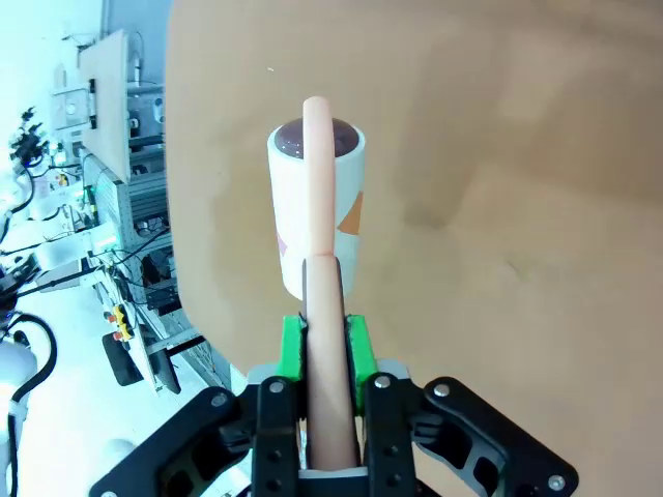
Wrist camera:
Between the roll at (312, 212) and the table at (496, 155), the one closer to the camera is the roll.
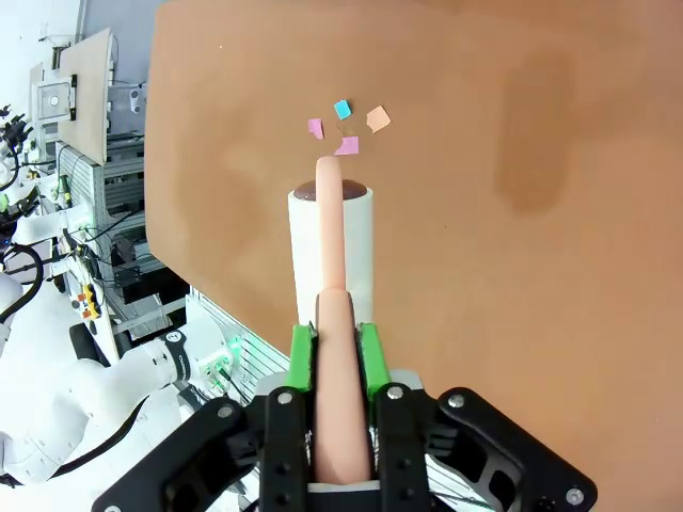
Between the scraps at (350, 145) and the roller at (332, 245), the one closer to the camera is the roller.
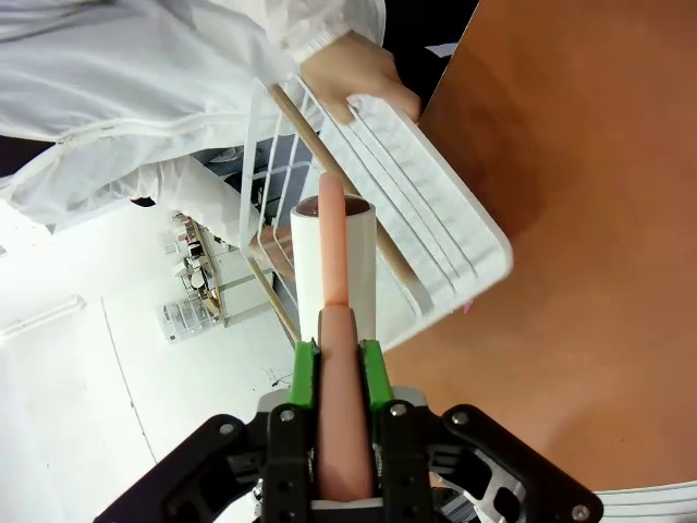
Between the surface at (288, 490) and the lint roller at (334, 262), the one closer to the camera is the surface at (288, 490).
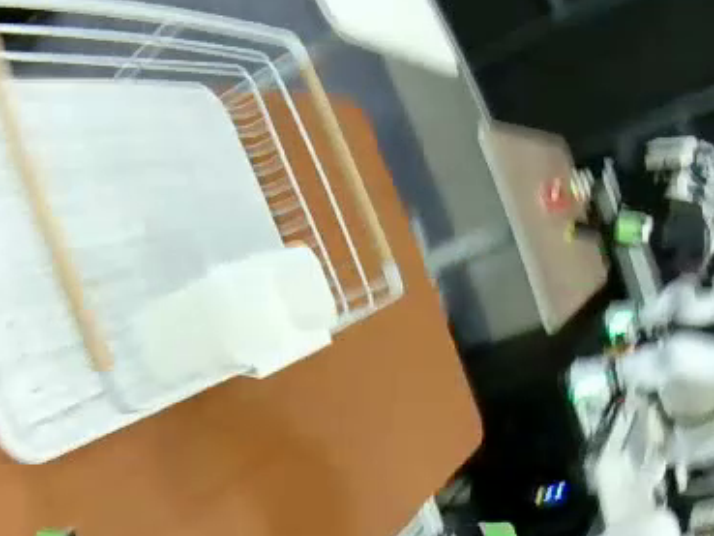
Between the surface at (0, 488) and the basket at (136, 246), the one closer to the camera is the surface at (0, 488).
